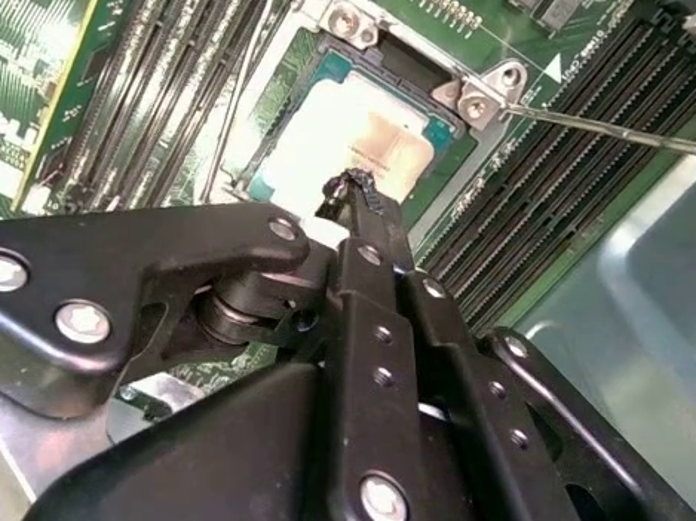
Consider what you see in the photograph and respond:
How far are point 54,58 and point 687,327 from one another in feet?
0.656

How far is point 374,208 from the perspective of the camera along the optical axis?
6.22 inches

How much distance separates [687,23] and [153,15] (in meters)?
0.147

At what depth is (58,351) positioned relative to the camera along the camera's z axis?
0.213ft

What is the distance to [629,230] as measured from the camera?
203 millimetres

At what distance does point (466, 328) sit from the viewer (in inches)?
4.87

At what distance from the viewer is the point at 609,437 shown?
111 mm

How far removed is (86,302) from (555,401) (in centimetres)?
8.6

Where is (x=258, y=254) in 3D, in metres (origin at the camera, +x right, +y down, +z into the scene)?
(-0.016, -0.001, 0.106)

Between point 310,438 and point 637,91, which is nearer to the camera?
point 310,438

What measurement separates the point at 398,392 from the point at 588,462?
0.047 metres

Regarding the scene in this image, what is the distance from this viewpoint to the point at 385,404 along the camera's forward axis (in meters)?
0.080

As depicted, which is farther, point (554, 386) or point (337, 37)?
point (337, 37)

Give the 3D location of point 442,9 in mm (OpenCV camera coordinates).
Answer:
(27, -72, 169)

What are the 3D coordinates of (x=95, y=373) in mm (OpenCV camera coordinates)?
(-30, 13, 67)

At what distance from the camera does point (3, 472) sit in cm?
6.3

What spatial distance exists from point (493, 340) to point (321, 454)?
0.218ft

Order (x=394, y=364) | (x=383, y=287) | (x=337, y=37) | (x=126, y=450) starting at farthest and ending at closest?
(x=337, y=37) → (x=383, y=287) → (x=394, y=364) → (x=126, y=450)

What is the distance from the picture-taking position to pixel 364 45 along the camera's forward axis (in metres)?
0.170

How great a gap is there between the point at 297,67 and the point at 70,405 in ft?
0.432

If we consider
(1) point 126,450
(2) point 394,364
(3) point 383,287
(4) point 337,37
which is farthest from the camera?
(4) point 337,37

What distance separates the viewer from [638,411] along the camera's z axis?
165 millimetres

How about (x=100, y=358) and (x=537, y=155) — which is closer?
(x=100, y=358)
